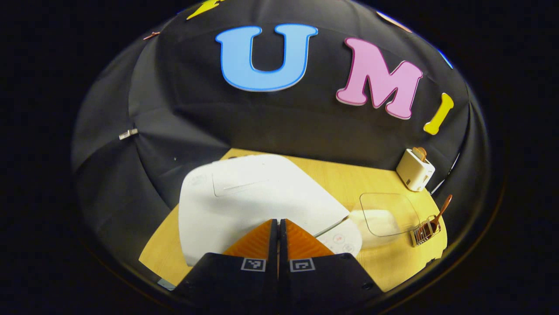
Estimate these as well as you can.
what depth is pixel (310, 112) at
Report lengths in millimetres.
Around 444 millimetres.
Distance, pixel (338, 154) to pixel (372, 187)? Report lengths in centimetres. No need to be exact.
Around 24 centimetres.
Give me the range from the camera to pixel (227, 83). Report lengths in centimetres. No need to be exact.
Around 39 centimetres.
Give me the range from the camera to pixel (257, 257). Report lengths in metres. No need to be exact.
Around 0.08 metres.
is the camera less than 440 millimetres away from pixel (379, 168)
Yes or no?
No.
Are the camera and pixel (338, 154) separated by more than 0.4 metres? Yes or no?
Yes.
